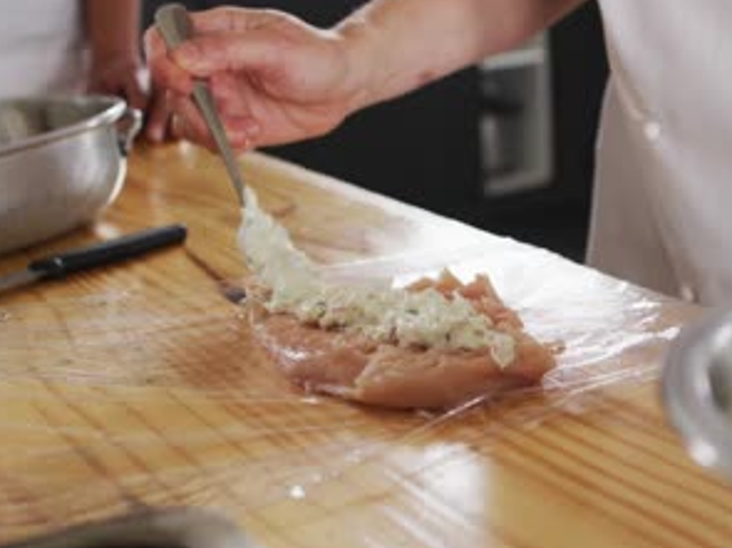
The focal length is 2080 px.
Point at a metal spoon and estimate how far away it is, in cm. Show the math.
Position in the image: (202, 90)
Endpoints: (165, 6), (244, 202)
Span in pixels = √((244 − 165)² + (202 − 6)²) = 211 px
True span ≈ 12.5 cm
Depth = focal length × true span ÷ span in pixels = 2080 × 12.5 ÷ 211 = 123.2 cm
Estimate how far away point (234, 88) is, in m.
1.283
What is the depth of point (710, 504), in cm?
91.6
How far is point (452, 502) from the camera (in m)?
0.937
